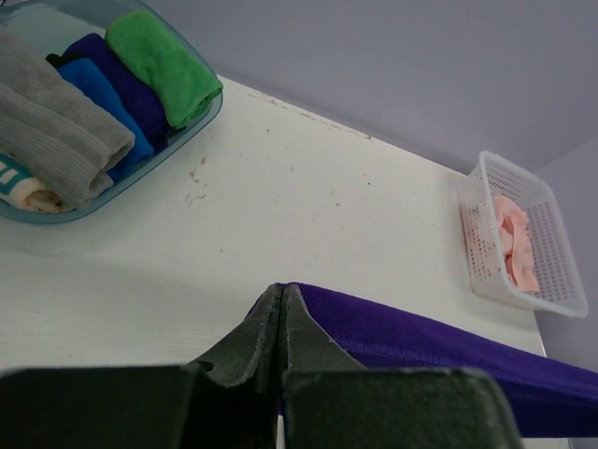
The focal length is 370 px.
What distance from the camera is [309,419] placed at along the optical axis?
0.031m

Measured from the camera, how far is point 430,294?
70.3 cm

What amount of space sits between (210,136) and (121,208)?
0.651 feet

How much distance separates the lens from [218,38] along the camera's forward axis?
0.626m

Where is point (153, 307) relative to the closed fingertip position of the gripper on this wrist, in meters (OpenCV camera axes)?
(-0.185, 0.077, 0.315)

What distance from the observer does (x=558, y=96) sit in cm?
73.2

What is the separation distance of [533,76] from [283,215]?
1.800ft

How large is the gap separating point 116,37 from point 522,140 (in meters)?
0.860

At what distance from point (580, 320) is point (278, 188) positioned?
0.730m

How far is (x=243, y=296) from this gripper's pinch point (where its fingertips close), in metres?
0.393

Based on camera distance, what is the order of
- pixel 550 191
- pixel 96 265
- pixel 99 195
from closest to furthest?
pixel 99 195
pixel 96 265
pixel 550 191

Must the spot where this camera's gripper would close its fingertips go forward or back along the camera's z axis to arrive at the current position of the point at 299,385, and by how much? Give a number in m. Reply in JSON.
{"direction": "back", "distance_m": 0.115}

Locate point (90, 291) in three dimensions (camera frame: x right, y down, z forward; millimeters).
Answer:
(-260, 77, 436)

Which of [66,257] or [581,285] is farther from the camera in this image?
[581,285]

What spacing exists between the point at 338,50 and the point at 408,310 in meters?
0.482

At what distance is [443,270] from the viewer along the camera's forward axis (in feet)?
2.455

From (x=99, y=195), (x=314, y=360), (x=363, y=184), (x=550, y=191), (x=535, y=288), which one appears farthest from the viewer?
(x=550, y=191)

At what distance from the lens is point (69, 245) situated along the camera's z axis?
44.5 centimetres

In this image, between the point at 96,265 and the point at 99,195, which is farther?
the point at 96,265

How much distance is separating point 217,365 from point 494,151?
984 millimetres

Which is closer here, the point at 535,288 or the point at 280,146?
the point at 280,146

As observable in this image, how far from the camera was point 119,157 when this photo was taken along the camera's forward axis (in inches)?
16.36

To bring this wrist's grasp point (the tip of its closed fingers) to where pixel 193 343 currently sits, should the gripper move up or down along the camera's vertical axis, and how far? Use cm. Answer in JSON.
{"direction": "down", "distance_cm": 12.5}

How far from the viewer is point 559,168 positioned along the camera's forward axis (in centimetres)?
91.8

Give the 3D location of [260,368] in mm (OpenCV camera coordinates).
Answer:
(-9, 28, 72)

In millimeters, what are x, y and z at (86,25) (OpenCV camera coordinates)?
(-339, -312, 557)

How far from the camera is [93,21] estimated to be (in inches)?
21.90
